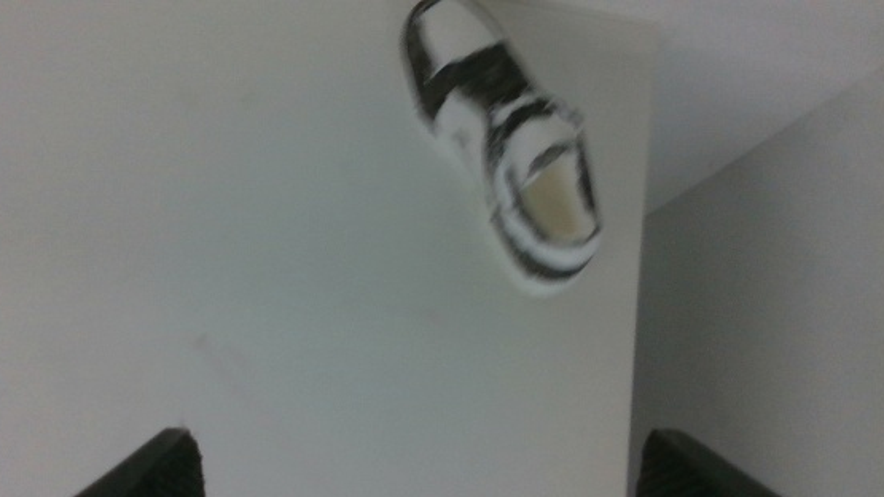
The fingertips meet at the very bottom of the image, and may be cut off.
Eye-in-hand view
| forward reach from the fingertips to the shoe at 502,142 (centimetres) | 24.7 |
| the shoe at 502,142 lateral side vs the fingertips | right |
